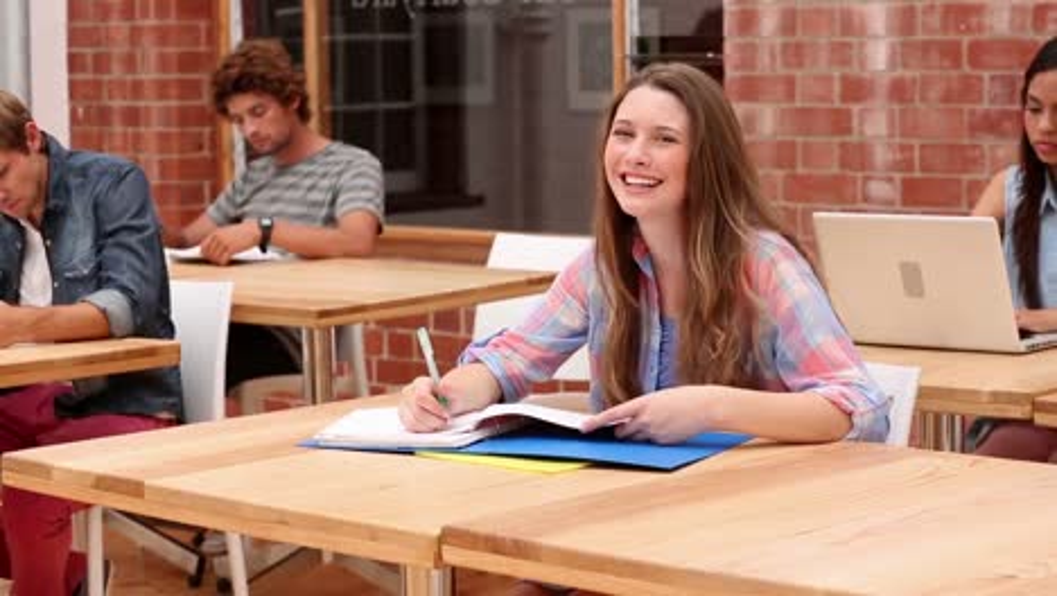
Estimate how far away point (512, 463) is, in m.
3.751
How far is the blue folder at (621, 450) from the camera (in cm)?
387.4
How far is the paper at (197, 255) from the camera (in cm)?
751.6
